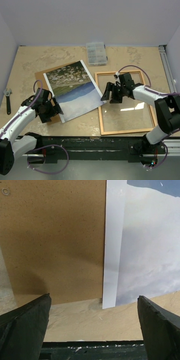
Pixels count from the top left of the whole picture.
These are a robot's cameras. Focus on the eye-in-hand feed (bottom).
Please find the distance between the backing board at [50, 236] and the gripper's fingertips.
65 millimeters in a straight line.
